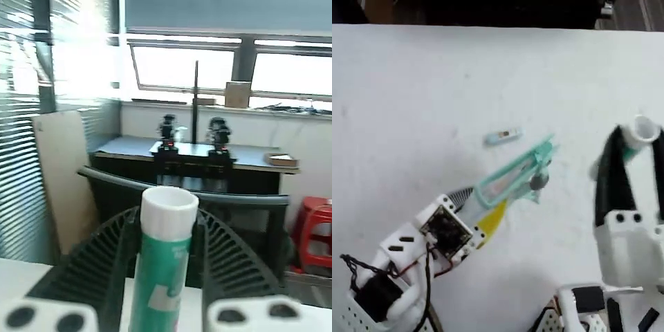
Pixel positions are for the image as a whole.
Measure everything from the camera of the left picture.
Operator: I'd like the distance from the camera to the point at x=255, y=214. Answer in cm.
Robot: 67.5
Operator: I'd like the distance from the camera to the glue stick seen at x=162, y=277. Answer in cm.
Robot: 12.7
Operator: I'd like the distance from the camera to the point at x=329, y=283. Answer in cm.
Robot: 186.3
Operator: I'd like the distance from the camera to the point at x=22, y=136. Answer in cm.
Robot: 118.2
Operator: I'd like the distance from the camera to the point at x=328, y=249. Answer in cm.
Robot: 202.7
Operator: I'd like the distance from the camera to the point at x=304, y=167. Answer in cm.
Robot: 205.2
